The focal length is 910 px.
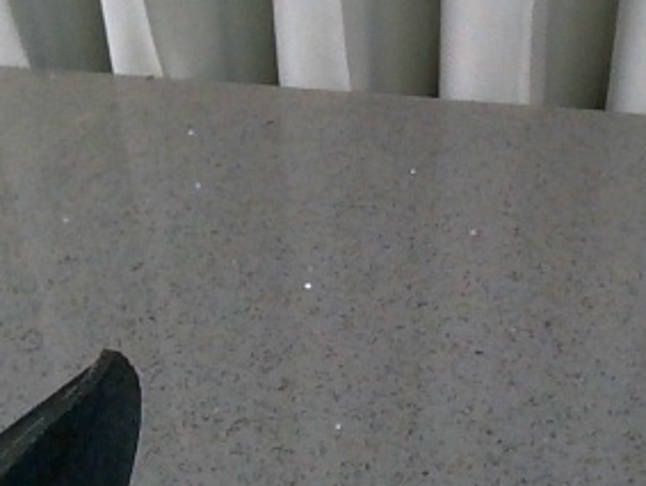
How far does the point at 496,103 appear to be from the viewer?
2.258 feet

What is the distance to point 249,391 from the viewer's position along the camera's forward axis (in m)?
0.442

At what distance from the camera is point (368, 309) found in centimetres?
49.0

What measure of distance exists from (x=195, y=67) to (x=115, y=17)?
73 mm

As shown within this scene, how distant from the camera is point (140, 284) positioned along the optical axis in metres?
0.517

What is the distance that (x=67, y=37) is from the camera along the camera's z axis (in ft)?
2.527

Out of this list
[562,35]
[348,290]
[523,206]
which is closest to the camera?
[348,290]

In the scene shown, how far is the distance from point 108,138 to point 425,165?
0.229 metres

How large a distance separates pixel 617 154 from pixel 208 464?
14.43 inches

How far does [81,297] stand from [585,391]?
0.271m

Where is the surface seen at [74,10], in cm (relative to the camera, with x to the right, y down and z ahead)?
(-20.1, -19.0, 75.5)

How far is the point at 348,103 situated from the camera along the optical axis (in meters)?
0.696

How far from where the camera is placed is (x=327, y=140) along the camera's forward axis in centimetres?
65.1

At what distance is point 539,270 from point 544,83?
0.228m

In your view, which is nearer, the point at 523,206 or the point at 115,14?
the point at 523,206

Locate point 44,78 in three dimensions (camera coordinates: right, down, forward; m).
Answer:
(-0.222, -0.133, 0.750)

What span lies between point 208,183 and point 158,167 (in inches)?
1.68

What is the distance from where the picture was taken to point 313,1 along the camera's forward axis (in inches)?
26.31

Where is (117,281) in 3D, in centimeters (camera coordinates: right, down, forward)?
(-11.2, 2.1, 52.0)

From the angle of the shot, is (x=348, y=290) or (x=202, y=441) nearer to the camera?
(x=202, y=441)

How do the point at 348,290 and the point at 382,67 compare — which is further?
the point at 382,67

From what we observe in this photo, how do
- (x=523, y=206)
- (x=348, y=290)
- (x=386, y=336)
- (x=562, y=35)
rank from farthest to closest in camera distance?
(x=562, y=35) > (x=523, y=206) > (x=348, y=290) > (x=386, y=336)

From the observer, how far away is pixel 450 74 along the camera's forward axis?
696mm
